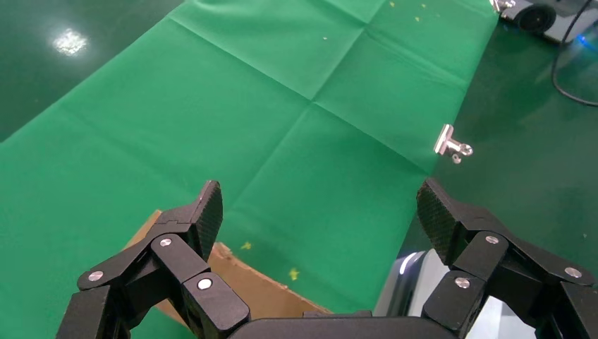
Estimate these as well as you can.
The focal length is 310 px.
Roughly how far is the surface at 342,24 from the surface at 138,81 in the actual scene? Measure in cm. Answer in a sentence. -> It's about 44.5 cm.
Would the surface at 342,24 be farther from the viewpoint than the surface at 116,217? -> yes
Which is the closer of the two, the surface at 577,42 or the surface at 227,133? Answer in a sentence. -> Pretty sure it's the surface at 227,133.
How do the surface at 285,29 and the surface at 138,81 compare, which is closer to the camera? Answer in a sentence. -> The surface at 138,81 is the nearer one.
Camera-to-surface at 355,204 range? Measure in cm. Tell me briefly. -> Depth: 52.9 cm.
